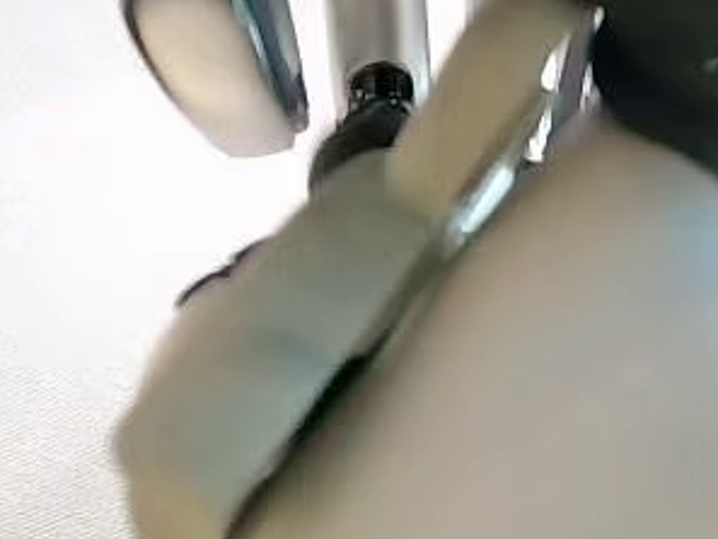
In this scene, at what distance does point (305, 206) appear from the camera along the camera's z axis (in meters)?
0.066

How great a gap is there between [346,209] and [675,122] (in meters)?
0.028

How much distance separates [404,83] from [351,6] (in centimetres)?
2.0

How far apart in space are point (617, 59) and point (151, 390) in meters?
0.053

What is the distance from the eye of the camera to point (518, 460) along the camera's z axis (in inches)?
2.11

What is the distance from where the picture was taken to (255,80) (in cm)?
11.1

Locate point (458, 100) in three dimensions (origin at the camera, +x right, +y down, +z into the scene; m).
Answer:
(0.008, -0.014, 0.060)

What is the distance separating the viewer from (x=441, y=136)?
6.1 cm

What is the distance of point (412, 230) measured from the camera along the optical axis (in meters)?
0.060

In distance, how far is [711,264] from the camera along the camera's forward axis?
2.25 inches

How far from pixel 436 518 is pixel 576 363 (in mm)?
15

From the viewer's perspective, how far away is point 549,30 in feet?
0.193

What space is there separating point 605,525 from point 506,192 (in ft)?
0.090

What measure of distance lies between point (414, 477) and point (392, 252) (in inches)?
0.69

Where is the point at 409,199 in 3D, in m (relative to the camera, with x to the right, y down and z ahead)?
(0.004, -0.006, 0.061)

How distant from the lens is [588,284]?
0.057 metres

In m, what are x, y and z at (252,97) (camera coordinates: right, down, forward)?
(-0.016, -0.027, 0.114)

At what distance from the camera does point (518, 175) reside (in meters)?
0.062
